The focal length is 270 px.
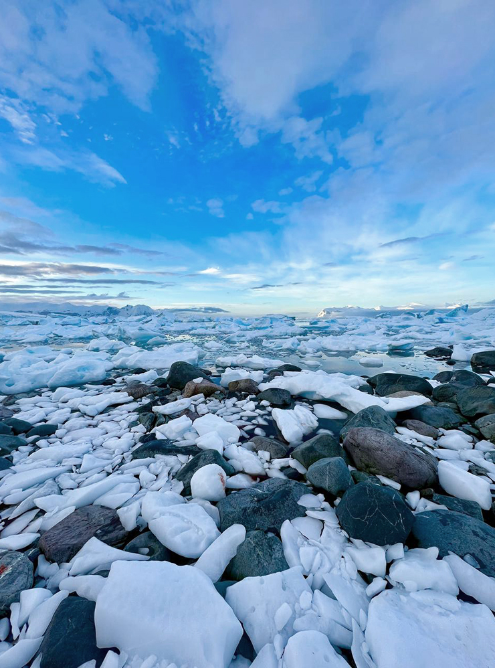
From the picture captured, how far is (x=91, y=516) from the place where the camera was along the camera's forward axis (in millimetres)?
2047

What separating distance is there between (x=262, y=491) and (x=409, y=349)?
14363mm

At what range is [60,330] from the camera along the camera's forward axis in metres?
24.6

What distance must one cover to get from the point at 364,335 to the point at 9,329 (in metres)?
32.2

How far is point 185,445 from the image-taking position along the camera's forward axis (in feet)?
10.4

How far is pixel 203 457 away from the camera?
107 inches

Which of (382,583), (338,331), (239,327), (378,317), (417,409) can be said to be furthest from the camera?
(378,317)

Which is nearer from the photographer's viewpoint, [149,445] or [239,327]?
[149,445]

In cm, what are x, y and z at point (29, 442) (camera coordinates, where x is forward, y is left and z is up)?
(344, 278, -139)

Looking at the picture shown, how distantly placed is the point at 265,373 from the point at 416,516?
5.17 meters

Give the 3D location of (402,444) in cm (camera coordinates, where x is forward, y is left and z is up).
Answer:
(271, -156, -111)

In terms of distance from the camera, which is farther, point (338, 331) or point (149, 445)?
point (338, 331)

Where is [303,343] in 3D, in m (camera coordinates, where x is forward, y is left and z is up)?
(14.44, -3.00, -0.52)

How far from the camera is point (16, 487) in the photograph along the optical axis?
246 cm

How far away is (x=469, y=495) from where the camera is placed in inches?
89.1

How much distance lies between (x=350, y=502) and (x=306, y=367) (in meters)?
7.43

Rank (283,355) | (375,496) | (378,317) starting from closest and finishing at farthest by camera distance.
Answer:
1. (375,496)
2. (283,355)
3. (378,317)

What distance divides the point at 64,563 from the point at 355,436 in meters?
2.65

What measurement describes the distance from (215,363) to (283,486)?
7.48m

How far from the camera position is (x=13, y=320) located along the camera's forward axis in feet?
136

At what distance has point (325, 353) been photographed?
13.0m

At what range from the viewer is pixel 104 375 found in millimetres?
7328

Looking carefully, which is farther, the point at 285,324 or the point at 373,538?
the point at 285,324
